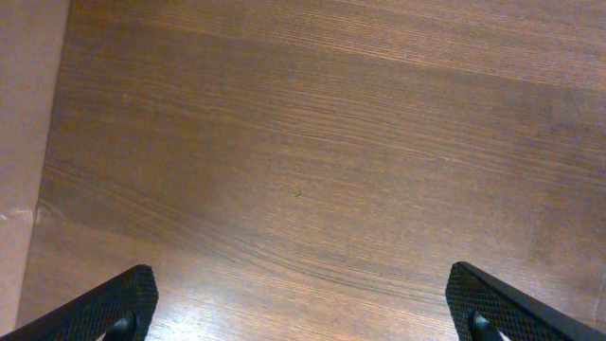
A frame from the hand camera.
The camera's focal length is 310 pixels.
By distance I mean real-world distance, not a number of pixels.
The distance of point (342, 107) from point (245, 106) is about 0.119 m.
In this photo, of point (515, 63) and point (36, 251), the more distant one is point (36, 251).
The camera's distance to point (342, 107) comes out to 0.366 m.
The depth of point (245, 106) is 0.382 m.
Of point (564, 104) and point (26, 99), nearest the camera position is point (564, 104).
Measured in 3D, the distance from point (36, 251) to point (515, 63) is 0.654 m.
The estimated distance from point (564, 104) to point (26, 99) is 0.651 m.
